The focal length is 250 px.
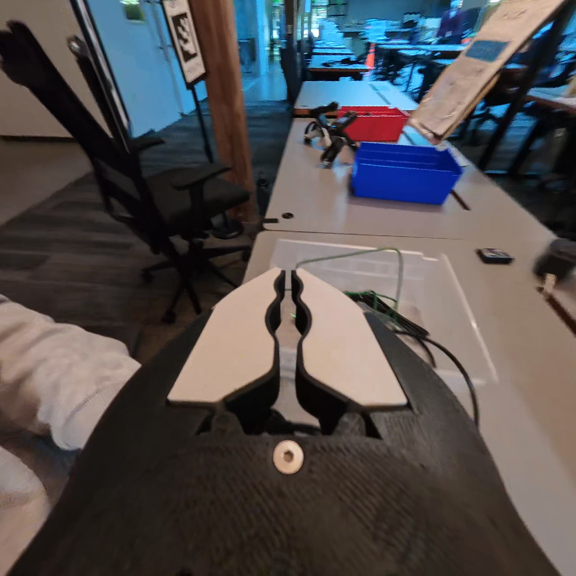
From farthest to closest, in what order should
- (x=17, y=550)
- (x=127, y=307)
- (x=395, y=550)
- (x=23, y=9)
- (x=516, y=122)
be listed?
(x=516, y=122) → (x=23, y=9) → (x=127, y=307) → (x=17, y=550) → (x=395, y=550)

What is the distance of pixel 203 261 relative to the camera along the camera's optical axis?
139.0 centimetres

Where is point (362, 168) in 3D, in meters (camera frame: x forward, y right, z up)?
(0.715, 0.215, 0.347)

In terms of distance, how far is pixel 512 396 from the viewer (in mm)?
348

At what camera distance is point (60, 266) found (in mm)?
1663

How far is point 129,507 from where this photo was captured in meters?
0.04

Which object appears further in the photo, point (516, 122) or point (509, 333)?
point (516, 122)

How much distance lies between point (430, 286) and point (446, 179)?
0.45 meters

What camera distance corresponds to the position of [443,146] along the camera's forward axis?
1.08m

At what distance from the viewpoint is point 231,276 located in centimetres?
157.3

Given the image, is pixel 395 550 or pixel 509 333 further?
pixel 509 333

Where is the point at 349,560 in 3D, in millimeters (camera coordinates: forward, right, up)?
(39, 10, -42)

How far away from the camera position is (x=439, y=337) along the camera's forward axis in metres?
0.38

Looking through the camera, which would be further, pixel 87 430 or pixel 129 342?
pixel 129 342

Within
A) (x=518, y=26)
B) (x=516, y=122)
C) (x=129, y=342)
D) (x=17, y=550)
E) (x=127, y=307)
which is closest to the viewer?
(x=17, y=550)

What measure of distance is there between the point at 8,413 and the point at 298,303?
403 mm

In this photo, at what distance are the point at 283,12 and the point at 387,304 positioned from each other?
6156mm

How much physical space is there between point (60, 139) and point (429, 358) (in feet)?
16.73

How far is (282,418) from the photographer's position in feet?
1.08

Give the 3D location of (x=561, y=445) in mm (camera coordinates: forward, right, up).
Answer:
(307, 335, -193)

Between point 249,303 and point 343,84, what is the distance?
2.76 meters

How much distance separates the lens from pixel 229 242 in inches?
71.55
